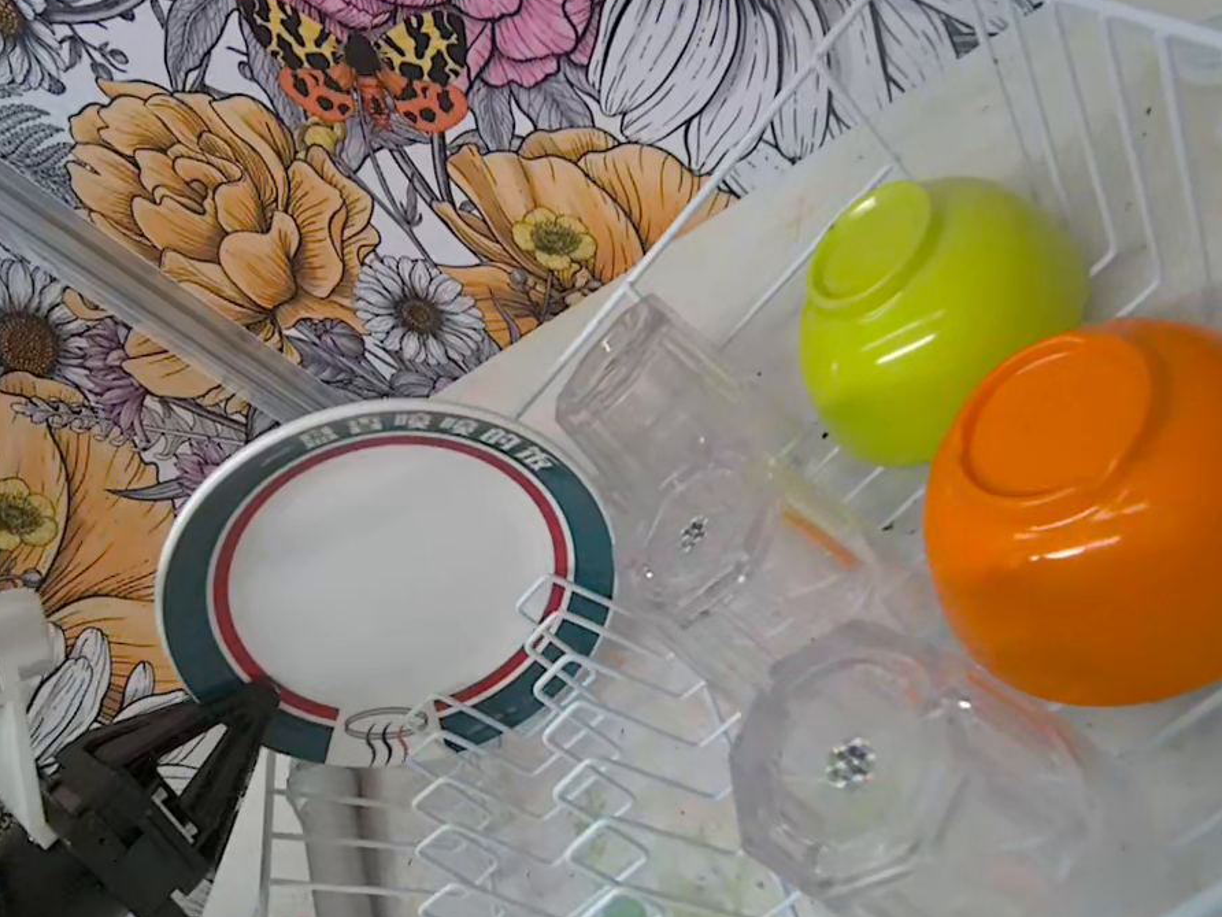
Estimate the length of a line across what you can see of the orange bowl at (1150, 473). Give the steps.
Actual span ≈ 9.0 cm
Opposite edges: (1088, 328), (1198, 686)
Apparent span = √((1198 - 1088)² + (686 - 328)²) = 375 px
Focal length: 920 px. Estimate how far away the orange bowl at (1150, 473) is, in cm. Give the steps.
Depth = focal length × actual span / apparent span = 920 × 9.0 / 375 = 22.1 cm
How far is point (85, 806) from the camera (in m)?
0.35
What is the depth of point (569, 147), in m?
0.63
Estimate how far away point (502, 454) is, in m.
0.36
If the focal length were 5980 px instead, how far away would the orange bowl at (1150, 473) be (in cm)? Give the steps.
Depth = focal length × actual span / apparent span = 5980 × 9.0 / 375 = 143.5 cm
